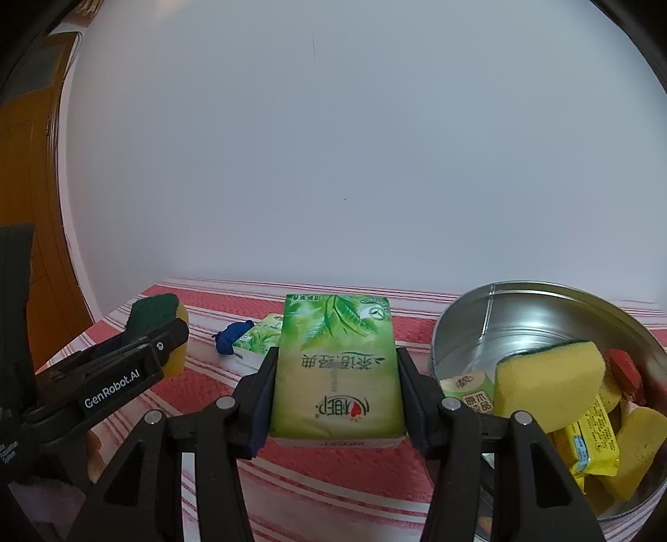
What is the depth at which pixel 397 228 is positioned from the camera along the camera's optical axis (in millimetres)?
363

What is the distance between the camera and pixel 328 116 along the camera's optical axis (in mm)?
320

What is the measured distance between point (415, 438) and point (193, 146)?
577mm

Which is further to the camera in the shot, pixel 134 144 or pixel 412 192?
pixel 134 144

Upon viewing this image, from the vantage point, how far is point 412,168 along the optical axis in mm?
316

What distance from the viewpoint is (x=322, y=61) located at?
278 millimetres

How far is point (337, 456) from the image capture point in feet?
0.526

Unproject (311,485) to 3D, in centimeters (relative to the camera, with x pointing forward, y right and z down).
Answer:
(13.7, -1.5, 14.6)

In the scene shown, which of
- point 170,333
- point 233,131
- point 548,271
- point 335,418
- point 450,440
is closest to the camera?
point 450,440

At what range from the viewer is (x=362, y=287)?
425 mm

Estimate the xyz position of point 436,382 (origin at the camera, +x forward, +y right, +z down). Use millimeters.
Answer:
(86, 40, 40)

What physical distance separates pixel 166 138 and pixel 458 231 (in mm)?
631

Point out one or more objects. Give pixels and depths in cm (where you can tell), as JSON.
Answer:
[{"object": "wooden door", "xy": [29, 208]}, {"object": "green tissue pack", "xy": [337, 375], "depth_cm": 9.4}, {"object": "small green pack", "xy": [469, 389], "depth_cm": 16.0}, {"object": "round metal tin", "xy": [500, 308], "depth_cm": 22.8}, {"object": "yellow sponge", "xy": [550, 384]}]

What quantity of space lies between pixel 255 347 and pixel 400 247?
0.249 metres

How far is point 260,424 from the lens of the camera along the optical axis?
7.5 cm

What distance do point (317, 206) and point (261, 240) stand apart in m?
0.134

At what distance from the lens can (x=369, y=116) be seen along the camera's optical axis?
0.301 m

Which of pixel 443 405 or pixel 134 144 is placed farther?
pixel 134 144
